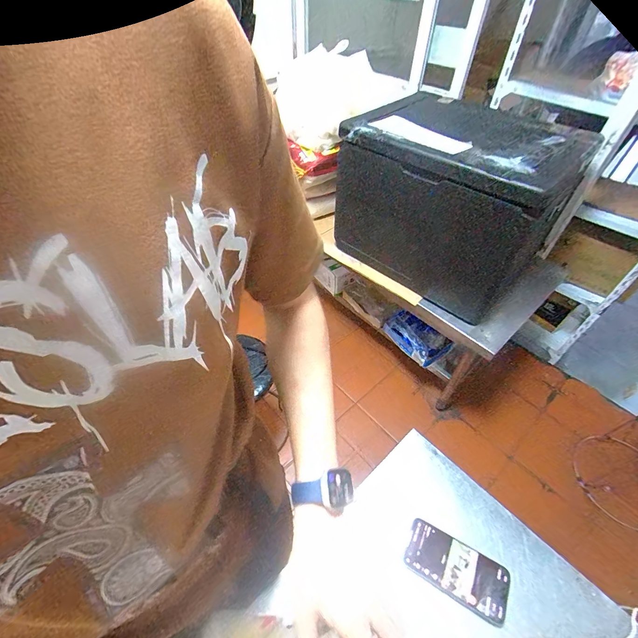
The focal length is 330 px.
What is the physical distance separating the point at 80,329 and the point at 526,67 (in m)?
2.435

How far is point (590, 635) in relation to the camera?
1.431ft

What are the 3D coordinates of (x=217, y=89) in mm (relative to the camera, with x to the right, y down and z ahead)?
(-57, -129, 185)

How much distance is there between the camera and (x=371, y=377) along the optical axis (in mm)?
1805

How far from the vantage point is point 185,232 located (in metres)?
0.184

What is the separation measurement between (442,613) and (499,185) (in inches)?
34.94

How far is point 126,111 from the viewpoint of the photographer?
0.153 m

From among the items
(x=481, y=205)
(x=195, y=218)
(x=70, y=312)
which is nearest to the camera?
(x=70, y=312)

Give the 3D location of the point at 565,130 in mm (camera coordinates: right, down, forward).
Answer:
(774, -591, 1034)

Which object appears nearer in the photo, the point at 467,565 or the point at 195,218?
the point at 195,218

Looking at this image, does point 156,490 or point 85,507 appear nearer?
point 85,507

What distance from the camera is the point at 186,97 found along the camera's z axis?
17.3 cm

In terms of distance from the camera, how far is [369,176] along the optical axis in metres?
1.084

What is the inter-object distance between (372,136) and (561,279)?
119.7 centimetres

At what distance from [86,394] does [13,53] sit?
0.146 metres

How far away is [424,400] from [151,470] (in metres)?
1.557

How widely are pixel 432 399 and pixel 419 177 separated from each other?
1046 mm

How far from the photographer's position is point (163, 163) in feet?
0.552

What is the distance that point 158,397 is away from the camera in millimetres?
199

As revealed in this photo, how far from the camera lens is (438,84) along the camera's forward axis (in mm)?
1437

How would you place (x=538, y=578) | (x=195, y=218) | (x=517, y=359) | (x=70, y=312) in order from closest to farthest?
1. (x=70, y=312)
2. (x=195, y=218)
3. (x=538, y=578)
4. (x=517, y=359)

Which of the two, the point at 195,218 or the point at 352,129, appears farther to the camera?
the point at 352,129

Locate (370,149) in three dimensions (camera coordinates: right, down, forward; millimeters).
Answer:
(163, -539, 1052)
